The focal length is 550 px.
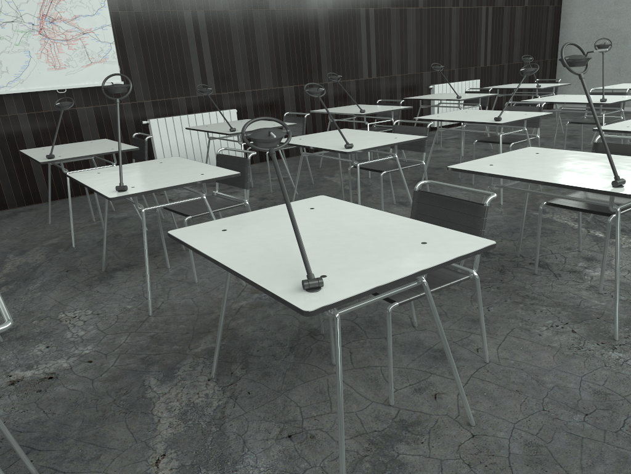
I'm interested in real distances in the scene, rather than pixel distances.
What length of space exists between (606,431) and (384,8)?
22.3 ft

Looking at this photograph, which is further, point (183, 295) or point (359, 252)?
point (183, 295)

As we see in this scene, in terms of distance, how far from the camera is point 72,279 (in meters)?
3.42

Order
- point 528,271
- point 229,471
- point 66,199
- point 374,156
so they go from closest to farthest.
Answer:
point 229,471
point 528,271
point 66,199
point 374,156

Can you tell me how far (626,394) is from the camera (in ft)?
6.44

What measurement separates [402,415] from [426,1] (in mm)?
7281

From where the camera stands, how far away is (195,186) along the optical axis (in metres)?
5.81

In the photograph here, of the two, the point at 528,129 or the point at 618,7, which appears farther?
the point at 618,7

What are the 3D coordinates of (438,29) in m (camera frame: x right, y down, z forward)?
(1.83, -3.08, 8.12)

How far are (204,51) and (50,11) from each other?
1.61 m

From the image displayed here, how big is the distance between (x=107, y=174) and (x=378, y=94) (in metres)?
5.32

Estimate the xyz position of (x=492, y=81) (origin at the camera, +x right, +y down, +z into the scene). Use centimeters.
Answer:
(294, -259, 908)

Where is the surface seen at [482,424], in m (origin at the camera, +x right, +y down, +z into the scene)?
(0.57, 0.64, 1.87)

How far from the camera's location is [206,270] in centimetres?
341

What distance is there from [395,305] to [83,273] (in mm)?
2413

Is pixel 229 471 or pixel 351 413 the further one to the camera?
pixel 351 413

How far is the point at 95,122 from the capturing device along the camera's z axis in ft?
18.4

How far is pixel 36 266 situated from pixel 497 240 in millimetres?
3082

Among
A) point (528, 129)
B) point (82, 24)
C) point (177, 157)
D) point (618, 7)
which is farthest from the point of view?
point (618, 7)

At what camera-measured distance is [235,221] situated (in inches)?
80.1

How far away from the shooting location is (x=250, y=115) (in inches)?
261

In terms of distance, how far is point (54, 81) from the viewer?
525cm

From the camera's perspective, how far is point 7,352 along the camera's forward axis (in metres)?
2.57
